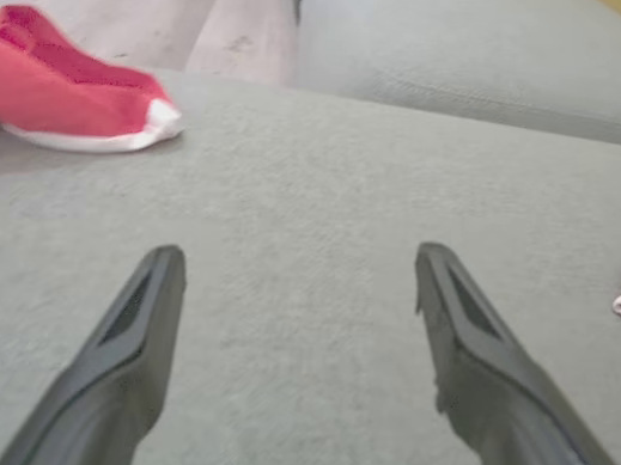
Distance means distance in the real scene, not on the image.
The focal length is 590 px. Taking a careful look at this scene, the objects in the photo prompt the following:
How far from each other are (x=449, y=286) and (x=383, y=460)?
10.6cm

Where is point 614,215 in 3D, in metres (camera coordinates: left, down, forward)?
(-0.170, -0.010, 0.329)

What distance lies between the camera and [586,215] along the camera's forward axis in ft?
1.056

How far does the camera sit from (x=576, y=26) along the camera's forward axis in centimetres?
78.4

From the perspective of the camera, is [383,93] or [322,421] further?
[383,93]

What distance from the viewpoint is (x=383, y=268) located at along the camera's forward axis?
252mm

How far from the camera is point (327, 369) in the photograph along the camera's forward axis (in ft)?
0.670

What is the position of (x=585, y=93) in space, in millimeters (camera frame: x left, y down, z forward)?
(-296, -150, 630)

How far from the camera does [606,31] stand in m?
0.825

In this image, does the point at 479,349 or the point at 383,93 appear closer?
the point at 479,349

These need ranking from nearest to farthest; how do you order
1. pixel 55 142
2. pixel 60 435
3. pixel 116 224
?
pixel 60 435 → pixel 116 224 → pixel 55 142

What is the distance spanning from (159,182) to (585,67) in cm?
57.7

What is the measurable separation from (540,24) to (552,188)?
1.634 ft

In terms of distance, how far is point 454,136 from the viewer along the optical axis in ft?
1.290

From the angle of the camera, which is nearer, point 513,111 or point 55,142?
point 55,142

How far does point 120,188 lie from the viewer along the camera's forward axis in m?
0.266

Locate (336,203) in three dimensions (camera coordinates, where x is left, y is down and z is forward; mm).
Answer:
(-13, -14, 286)

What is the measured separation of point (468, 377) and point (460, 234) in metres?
0.207

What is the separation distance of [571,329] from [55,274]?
20.5 cm

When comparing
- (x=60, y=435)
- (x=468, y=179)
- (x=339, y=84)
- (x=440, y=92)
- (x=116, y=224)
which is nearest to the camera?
(x=60, y=435)

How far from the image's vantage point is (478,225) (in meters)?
0.292

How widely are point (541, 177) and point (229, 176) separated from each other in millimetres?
191

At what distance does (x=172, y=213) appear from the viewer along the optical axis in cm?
25.7
